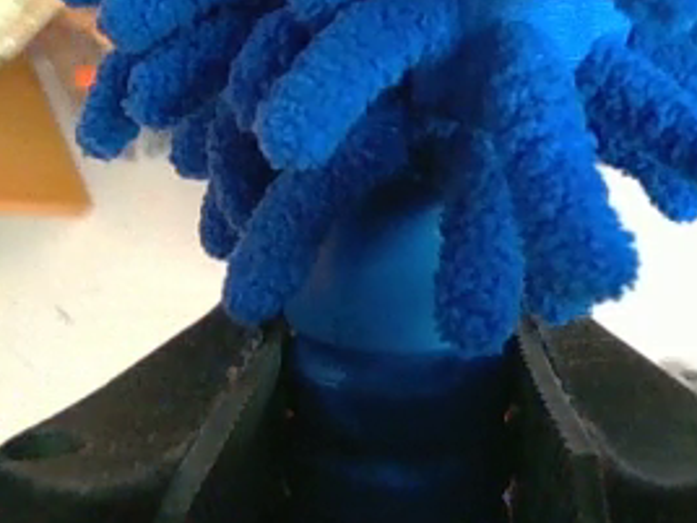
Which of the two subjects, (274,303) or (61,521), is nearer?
(61,521)

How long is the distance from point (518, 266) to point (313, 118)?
0.02 m

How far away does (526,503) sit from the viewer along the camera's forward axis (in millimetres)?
97

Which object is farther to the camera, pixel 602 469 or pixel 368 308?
pixel 368 308

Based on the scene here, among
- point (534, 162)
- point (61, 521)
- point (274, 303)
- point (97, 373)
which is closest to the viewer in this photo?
point (61, 521)

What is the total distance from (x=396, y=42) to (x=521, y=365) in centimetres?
3.5

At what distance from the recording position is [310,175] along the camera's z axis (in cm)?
9.0

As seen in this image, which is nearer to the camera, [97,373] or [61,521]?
[61,521]

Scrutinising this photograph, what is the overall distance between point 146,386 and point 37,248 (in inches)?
23.92

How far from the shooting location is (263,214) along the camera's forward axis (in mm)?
97

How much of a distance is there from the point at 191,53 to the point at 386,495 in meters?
0.05

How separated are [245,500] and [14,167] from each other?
607mm

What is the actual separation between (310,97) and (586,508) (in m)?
0.04

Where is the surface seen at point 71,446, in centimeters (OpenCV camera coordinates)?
(-2.0, 1.3, 7.9)

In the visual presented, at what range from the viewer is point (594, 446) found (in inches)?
2.96

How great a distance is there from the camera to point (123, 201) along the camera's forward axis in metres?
0.69

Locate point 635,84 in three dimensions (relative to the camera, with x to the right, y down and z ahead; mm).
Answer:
(25, -15, 86)

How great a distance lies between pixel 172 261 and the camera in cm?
66.4

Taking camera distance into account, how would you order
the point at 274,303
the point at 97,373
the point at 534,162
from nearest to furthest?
the point at 534,162 < the point at 274,303 < the point at 97,373

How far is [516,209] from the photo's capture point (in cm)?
8.5

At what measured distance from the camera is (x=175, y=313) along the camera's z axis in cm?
64.6

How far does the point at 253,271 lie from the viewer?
0.10 m

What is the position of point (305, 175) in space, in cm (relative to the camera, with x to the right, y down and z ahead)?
(-0.4, -0.8, 9.1)
